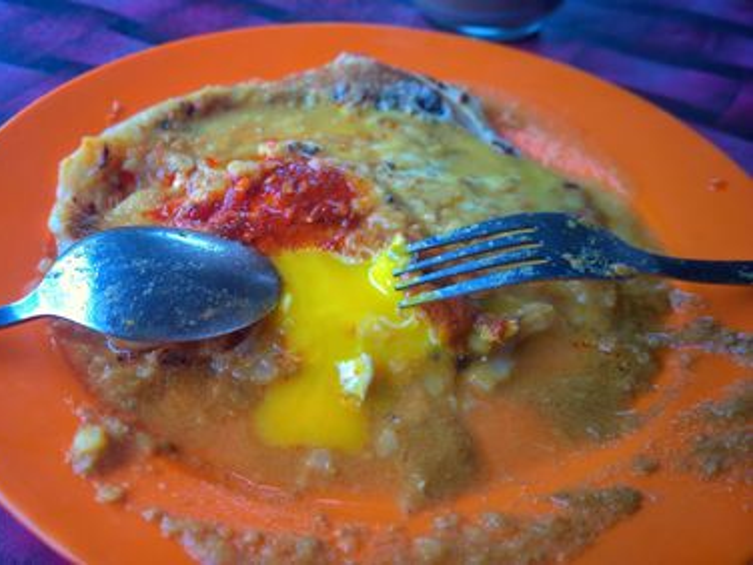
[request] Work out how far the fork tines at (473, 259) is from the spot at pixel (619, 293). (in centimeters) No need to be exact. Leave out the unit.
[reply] 4
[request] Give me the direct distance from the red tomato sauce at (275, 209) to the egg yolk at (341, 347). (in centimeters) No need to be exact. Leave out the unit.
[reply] 5
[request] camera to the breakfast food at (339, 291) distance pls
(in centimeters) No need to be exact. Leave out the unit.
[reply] 30
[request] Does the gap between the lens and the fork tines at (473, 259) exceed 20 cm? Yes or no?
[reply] Yes
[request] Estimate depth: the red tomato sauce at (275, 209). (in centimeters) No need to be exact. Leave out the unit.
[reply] 32
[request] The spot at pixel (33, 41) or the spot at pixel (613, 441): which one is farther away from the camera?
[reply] spot at pixel (33, 41)
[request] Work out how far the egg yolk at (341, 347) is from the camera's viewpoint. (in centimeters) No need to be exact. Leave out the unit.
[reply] 29
